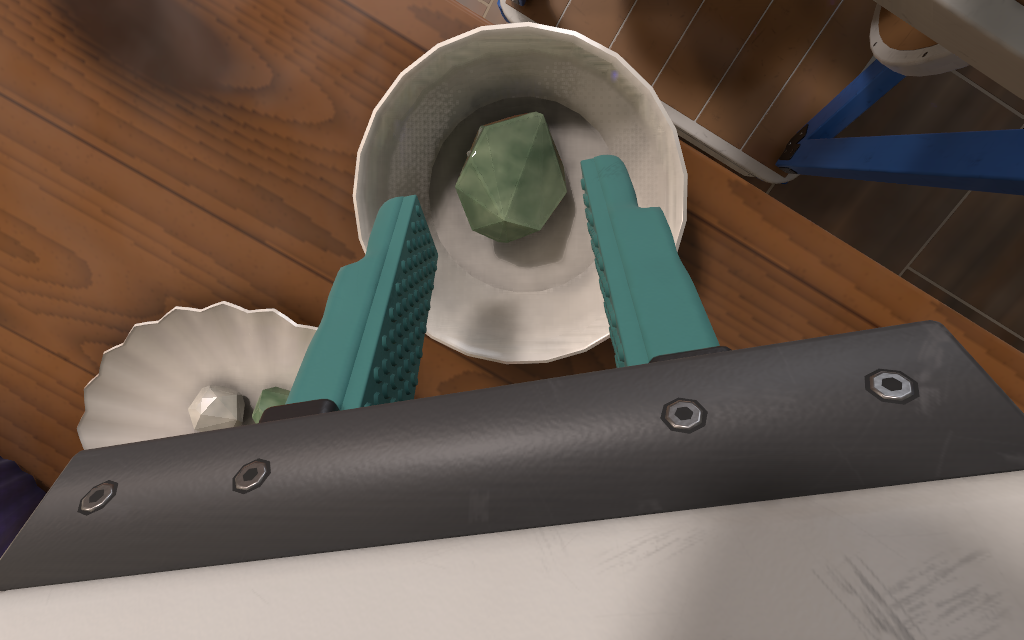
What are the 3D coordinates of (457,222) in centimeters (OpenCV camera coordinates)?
(-2.0, -3.5, 20.2)

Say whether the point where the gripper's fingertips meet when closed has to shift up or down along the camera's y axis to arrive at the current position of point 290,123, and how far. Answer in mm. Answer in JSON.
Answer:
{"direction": "up", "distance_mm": 41}

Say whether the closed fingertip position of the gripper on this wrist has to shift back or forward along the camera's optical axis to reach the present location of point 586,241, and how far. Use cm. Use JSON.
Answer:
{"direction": "forward", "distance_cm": 5.0}

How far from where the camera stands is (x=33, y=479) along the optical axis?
25.4cm

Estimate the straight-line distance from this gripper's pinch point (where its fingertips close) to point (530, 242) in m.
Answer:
0.052

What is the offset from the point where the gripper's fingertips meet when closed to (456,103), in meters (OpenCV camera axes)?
(-0.016, -0.042, 0.034)

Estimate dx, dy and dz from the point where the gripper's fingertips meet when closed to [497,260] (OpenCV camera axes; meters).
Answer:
(-0.003, 0.008, 0.055)

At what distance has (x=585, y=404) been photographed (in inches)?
2.51

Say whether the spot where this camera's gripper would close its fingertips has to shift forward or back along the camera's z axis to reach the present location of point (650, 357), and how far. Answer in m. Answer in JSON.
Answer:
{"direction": "back", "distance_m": 0.066}

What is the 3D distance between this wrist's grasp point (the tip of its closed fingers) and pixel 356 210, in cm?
5.0

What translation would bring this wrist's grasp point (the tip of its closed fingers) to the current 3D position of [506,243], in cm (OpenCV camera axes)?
(0.0, 0.2, 5.2)

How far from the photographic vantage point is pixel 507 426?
0.209 ft

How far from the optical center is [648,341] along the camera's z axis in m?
0.086

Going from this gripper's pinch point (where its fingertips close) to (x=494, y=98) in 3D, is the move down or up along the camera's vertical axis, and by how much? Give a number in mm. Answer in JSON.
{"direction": "up", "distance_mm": 45}

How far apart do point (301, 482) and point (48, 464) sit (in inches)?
10.49

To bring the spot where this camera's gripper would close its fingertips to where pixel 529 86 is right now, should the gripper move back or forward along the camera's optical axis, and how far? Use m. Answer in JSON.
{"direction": "forward", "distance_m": 0.033}

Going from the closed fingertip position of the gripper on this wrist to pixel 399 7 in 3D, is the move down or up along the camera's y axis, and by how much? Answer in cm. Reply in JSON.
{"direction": "up", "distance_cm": 7.4}

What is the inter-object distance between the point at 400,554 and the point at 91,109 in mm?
229

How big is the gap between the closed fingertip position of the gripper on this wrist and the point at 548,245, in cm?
5.4

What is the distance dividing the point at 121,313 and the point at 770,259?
25.2 centimetres
